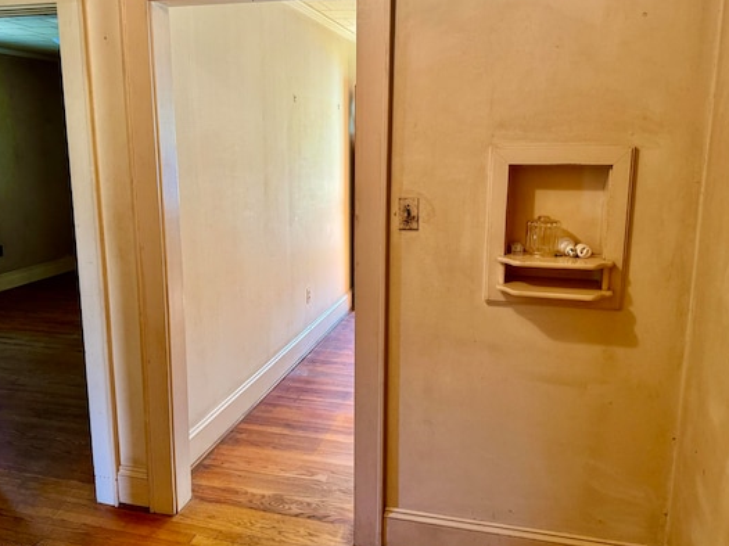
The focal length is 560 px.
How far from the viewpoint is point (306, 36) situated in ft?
13.3

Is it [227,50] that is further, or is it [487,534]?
[227,50]

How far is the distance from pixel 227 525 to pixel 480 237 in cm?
157

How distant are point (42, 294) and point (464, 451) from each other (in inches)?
216

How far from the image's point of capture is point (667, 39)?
5.53 feet

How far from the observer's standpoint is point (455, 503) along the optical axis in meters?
2.12

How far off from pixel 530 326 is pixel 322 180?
9.67 feet

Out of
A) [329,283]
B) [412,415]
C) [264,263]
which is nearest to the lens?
[412,415]

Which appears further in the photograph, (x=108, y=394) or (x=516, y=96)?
(x=108, y=394)

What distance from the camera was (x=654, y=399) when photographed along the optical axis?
191 cm

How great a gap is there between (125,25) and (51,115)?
5.69 meters

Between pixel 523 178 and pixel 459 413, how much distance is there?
866 mm

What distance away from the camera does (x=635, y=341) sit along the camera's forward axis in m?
1.88

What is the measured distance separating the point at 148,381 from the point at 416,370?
1094 millimetres

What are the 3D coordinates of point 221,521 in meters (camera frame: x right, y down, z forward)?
(-0.60, 1.04, 2.37)

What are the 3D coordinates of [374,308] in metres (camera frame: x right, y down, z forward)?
(0.04, 0.13, 2.01)

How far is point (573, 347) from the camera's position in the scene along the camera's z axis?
6.33 ft

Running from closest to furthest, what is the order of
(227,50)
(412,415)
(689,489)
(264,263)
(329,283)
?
(689,489), (412,415), (227,50), (264,263), (329,283)

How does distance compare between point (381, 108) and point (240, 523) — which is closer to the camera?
point (381, 108)

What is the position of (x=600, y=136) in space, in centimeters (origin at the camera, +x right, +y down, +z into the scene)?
(74, -43, 177)

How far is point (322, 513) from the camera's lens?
2.43 metres

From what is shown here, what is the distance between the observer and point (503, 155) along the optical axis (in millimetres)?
1832

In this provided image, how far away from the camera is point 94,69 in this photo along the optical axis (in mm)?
2058
